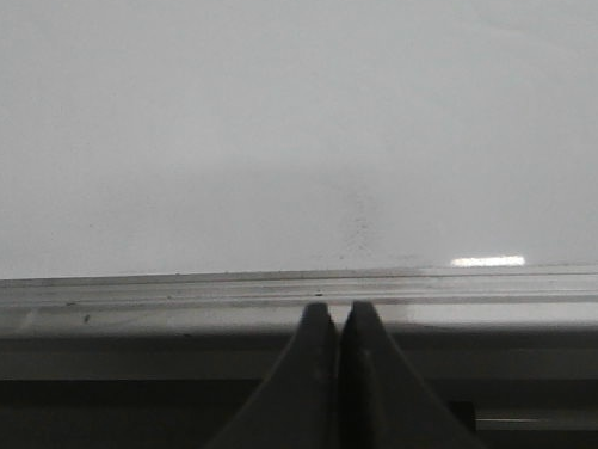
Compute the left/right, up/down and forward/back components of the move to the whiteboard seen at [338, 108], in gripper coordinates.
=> 0.002 m right, 0.023 m up and 0.104 m forward
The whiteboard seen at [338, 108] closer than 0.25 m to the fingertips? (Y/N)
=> Y
